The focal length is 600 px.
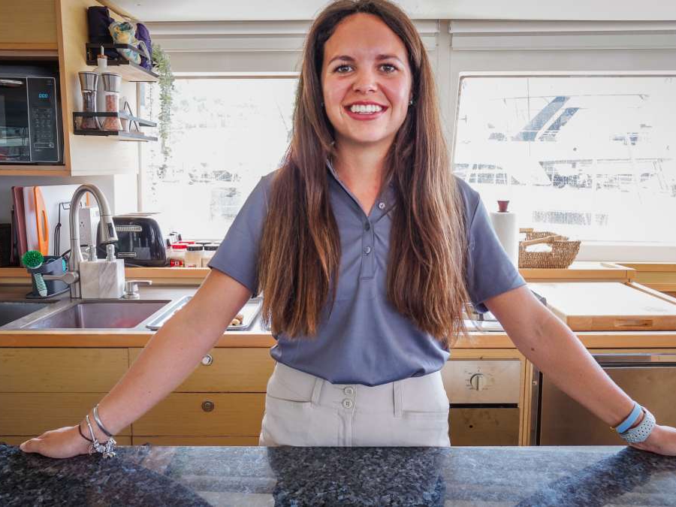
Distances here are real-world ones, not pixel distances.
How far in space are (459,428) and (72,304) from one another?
57.1 inches

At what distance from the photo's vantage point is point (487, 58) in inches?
108

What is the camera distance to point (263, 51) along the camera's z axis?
2756mm

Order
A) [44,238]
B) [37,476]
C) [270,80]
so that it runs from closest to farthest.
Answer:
[37,476]
[44,238]
[270,80]

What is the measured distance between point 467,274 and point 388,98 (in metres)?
0.38

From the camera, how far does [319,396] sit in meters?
1.10

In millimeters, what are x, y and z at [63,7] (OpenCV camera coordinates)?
(-924, -827, 2040)

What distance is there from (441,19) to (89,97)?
153 centimetres

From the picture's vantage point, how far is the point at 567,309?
196 cm

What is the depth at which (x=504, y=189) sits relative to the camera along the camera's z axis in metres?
3.00

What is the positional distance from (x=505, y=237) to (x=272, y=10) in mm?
1329

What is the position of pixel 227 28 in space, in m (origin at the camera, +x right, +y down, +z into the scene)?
(-0.50, -1.02, 2.71)

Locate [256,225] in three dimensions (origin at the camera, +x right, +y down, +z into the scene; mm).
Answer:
(-154, -53, 1138)

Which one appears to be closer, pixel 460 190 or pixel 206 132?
pixel 460 190

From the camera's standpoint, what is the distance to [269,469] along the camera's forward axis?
809 millimetres

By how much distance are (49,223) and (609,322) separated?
2134 mm

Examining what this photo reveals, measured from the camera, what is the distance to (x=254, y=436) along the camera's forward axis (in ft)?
6.24

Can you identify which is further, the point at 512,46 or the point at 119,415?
the point at 512,46

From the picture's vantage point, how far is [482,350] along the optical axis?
1869mm

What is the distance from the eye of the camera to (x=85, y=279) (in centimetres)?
227

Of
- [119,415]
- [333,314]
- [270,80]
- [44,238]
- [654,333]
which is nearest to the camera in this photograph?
[119,415]

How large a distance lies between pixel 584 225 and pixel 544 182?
0.31m
